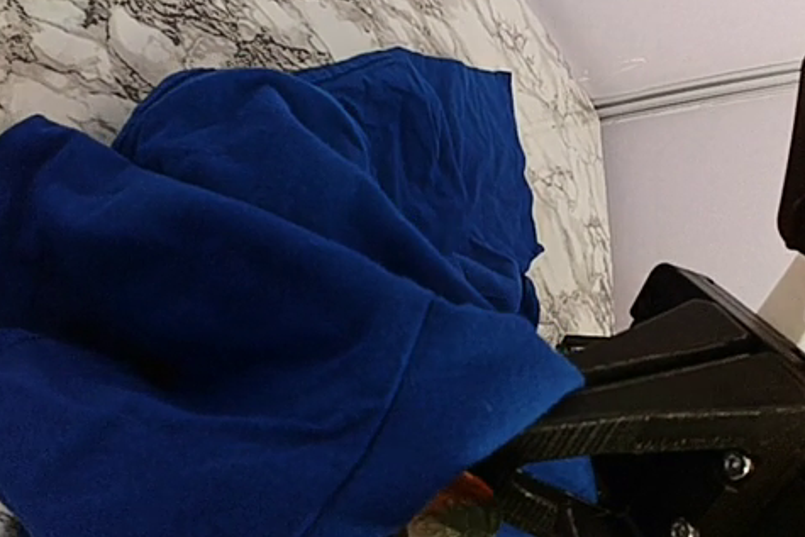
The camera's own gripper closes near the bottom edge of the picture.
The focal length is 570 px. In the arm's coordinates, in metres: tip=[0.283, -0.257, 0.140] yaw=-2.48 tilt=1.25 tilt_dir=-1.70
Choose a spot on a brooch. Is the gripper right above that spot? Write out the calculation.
Brooch: at (458, 515)
Going straight down, the gripper lands at: (420, 520)
Offset right in the image ≈ 0.001 m
Offset up in the image ≈ 0.002 m
Image right, in the arm's axes = (cos(yaw), sin(yaw)) = (cos(-2.48), sin(-2.48)) = (-0.789, -0.614)
Image up, in the arm's axes = (-sin(yaw), cos(yaw)) = (0.614, -0.789)
Move = offset right × image right + offset up × image up = 0.001 × (-0.789, -0.614) + 0.002 × (0.614, -0.789) = (0.000, -0.002) m
Target = tip + move = (0.283, -0.257) + (0.000, -0.002) = (0.283, -0.259) m
Distance to move = √(0.000² + (-0.002)²) = 0.002 m
Lined up (within 0.02 m)? 0.002 < 0.02, so yes
